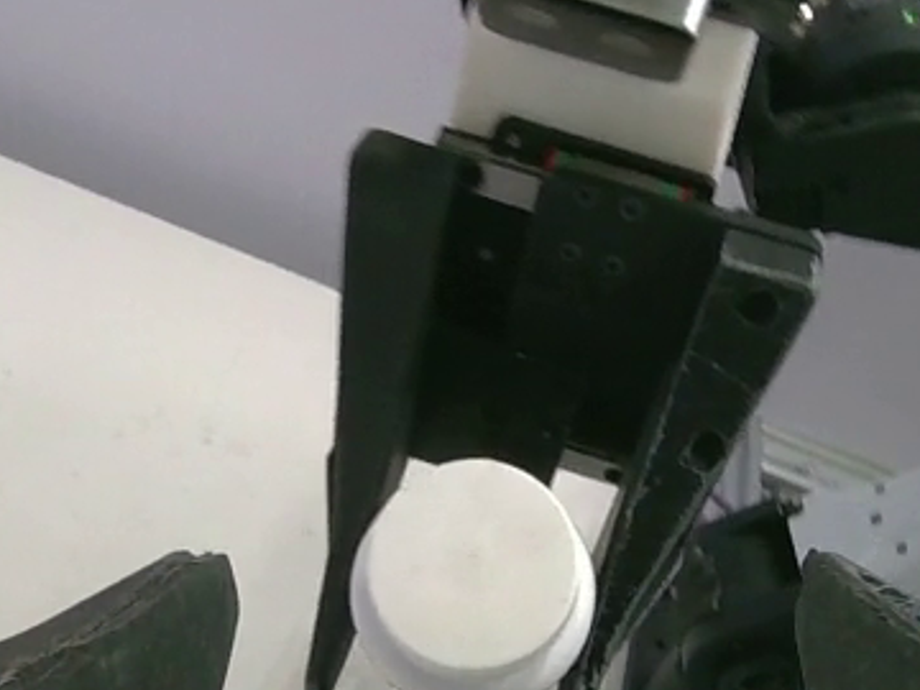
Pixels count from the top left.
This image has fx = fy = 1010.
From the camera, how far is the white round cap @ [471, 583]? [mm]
approximately 178 mm
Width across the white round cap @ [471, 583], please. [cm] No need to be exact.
approximately 4 cm
